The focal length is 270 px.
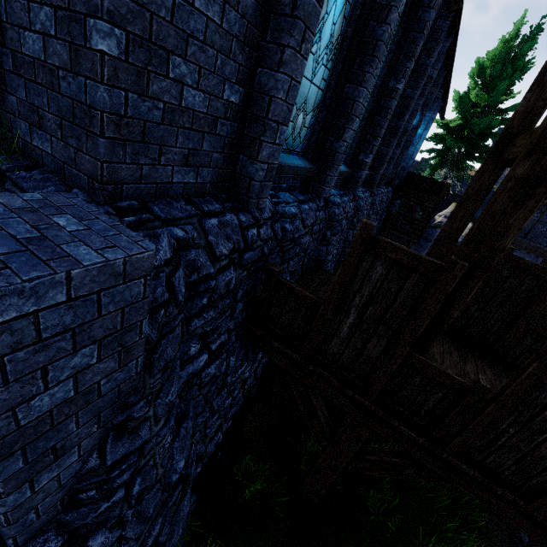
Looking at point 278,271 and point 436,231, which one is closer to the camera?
point 278,271

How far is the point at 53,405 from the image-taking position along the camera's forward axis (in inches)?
64.4

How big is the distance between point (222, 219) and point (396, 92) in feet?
23.5

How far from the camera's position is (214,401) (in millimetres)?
4254

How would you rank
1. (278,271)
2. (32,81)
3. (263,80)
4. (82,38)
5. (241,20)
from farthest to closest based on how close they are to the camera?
(278,271) > (263,80) > (241,20) > (32,81) > (82,38)

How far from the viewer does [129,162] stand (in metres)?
2.48

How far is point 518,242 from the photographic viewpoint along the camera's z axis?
109ft

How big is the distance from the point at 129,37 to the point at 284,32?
1.72m

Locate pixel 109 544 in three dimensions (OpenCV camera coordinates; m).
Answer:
(-1.48, 2.46, 2.48)

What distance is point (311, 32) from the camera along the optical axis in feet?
10.2

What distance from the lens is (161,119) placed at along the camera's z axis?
8.37ft

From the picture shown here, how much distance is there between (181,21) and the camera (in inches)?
90.2

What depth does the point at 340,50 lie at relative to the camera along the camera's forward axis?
478cm

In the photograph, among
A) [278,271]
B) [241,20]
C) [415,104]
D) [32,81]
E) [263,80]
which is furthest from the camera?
[415,104]

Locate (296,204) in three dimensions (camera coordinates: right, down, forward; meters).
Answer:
(0.45, -1.36, 5.42)

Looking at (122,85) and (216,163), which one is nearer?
(122,85)

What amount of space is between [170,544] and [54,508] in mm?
2392

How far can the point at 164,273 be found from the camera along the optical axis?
234 cm

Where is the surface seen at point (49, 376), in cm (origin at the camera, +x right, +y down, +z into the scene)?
(-124, 57, 152)

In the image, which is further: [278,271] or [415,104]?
[415,104]

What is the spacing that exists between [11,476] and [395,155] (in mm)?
14252

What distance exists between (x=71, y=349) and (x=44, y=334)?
22 centimetres

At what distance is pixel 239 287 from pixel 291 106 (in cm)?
245
